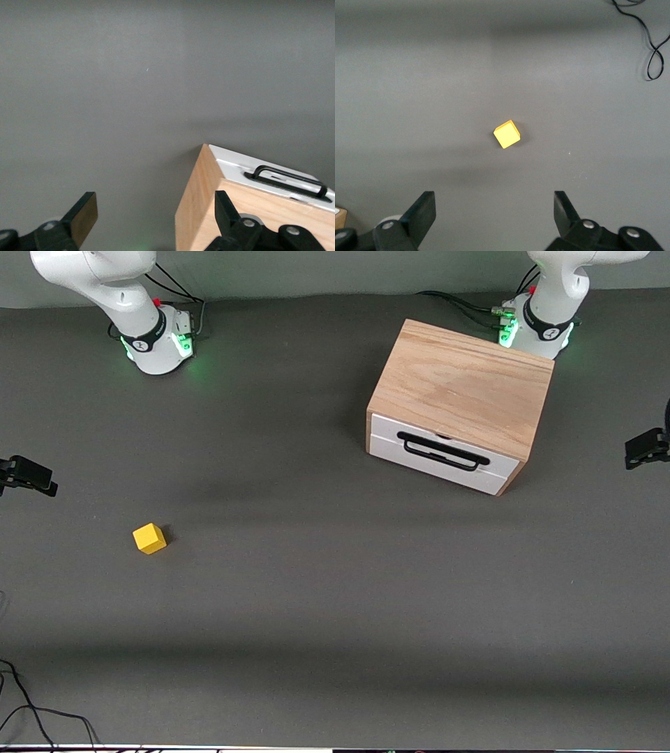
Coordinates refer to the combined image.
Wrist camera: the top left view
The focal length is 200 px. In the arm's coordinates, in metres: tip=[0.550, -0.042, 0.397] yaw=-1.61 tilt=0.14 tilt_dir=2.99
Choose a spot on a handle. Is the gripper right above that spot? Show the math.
Handle: at (291, 175)
Where the gripper would land: (167, 116)
Error right in the image ≈ 0.270 m
Error up in the image ≈ -0.107 m
Image right, in the arm's axes = (cos(yaw), sin(yaw)) = (cos(-1.61), sin(-1.61)) = (-0.039, -0.999)
Image up, in the arm's axes = (-sin(yaw), cos(yaw)) = (0.999, -0.039)
Move = error right * image right + error up * image up = 0.270 * (-0.039, -0.999) + (-0.107) * (0.999, -0.039) = (-0.117, -0.266) m
New position = tip + move = (0.550, -0.042) + (-0.117, -0.266) = (0.433, -0.308) m
Distance to move = sqrt((-0.117)^2 + (-0.266)^2) = 0.291 m
Lined up (within 0.02 m)? 0.291 >= 0.02, so no
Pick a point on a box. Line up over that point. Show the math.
Box: at (202, 209)
Where the gripper would land: (167, 116)
Error right in the image ≈ 0.074 m
Error up in the image ≈ -0.166 m
Image right, in the arm's axes = (cos(yaw), sin(yaw)) = (cos(-1.61), sin(-1.61)) = (-0.039, -0.999)
Image up, in the arm's axes = (-sin(yaw), cos(yaw)) = (0.999, -0.039)
Move = error right * image right + error up * image up = 0.074 * (-0.039, -0.999) + (-0.166) * (0.999, -0.039) = (-0.169, -0.067) m
New position = tip + move = (0.550, -0.042) + (-0.169, -0.067) = (0.381, -0.109) m
Distance to move = sqrt((-0.169)^2 + (-0.067)^2) = 0.182 m
Lined up already (within 0.02 m)? 0.182 >= 0.02, so no
